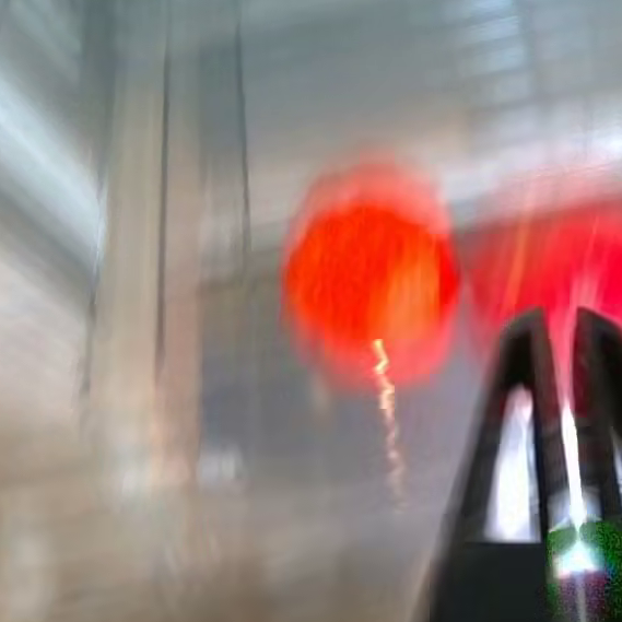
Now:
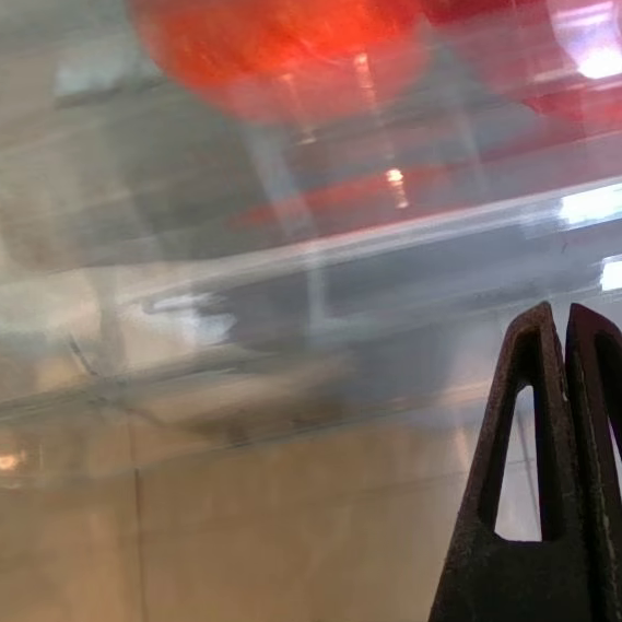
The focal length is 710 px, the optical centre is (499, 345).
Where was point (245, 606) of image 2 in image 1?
out of view
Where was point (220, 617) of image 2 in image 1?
out of view
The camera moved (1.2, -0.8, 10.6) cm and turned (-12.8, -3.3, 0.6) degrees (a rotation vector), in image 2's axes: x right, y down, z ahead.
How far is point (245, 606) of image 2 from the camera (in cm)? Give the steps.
In image 1: out of view, so can't triangulate
Depth by eye: about 105.0 cm
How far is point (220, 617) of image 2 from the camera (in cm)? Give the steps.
In image 1: out of view, so can't triangulate
Depth by eye: about 105.3 cm
